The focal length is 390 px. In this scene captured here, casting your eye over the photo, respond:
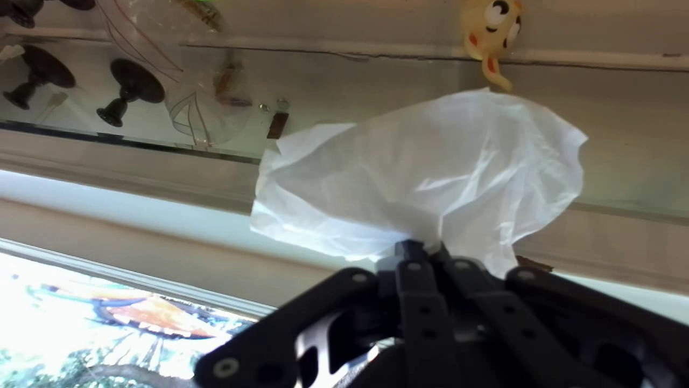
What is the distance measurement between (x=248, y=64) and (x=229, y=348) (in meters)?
0.544

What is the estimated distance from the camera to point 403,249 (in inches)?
5.72

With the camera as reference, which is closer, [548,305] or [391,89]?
[548,305]

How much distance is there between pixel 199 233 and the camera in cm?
40.3

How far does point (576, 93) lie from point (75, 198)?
2.006ft

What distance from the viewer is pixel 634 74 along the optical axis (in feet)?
1.503

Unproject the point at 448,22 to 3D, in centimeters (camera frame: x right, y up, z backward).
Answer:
(11.8, 20.4, -46.2)

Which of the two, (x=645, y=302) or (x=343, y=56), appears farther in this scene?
(x=343, y=56)

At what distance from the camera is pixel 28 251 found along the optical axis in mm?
491

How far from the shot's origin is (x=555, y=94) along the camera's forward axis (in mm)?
501

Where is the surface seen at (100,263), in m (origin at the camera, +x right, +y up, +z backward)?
(-0.269, -0.073, -0.429)

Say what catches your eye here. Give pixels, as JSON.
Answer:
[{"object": "window", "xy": [70, 317]}, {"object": "towel", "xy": [419, 166]}]

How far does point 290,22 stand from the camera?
1.711ft

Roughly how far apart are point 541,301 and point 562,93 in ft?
1.550

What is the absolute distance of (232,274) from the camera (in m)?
0.386

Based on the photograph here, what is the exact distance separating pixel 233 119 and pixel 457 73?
0.332 m

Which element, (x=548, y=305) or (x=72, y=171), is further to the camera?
(x=72, y=171)

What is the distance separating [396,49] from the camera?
1.692ft
